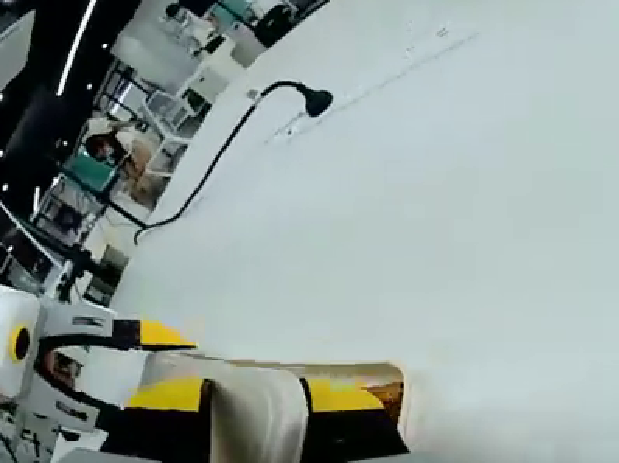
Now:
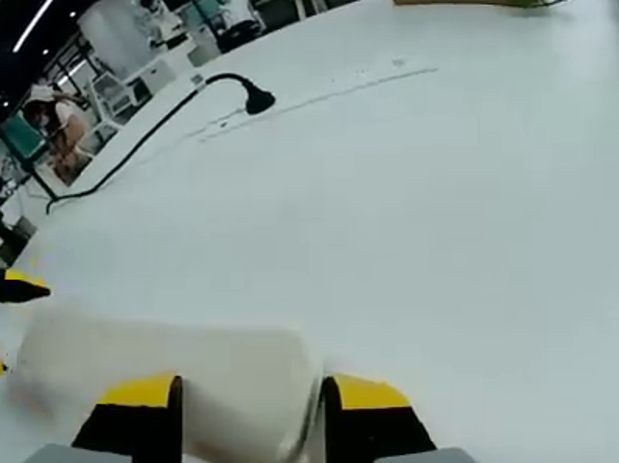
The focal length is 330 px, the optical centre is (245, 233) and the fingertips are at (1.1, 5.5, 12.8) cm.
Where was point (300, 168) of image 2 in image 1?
[376, 167]
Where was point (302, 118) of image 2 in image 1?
[363, 112]
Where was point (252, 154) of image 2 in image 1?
[324, 157]
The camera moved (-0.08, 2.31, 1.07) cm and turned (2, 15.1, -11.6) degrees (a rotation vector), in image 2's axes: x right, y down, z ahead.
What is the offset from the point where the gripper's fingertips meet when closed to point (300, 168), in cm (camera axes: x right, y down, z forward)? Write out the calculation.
Same point in image 1: (376, 167)
Lens distortion: small
With the camera's turn undone = (376, 167) rotated by (-2, -15.1, 11.6) degrees = (291, 200)
Shift in y = 200 - 168 = 32 px
Pixels from centre = 200 - 233 = -33 px
Depth = (focal length · move down - pixels from centre · move ahead) / shift = (330 · 2.31 - (-33) · 1.07) / 32 = (762.3 - (-35.31)) / 32 = 797.61 / 32 = 24.9 cm
Right of the camera ≈ 4.3 cm
Down from the camera ≈ -5.0 cm
From the fingertips = (right, down, depth) - fingertips = (4.3, -5.0, 24.9) - (1.1, 5.5, 12.8) = (3.2, -10.5, 12.1) cm
Would the fingertips close on that exact spot? no
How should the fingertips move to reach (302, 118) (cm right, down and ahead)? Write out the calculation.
Same point in image 1: (363, 112)
Lens distortion: too large to triangulate
Depth by eye ≈ 31.6 cm
Right of the camera ≈ 5.7 cm
Down from the camera ≈ -11.6 cm
From the fingertips = (right, down, depth) - fingertips = (5.7, -11.6, 31.6) - (1.1, 5.5, 12.8) = (4.6, -17.1, 18.8) cm
Would the fingertips close on that exact spot? no
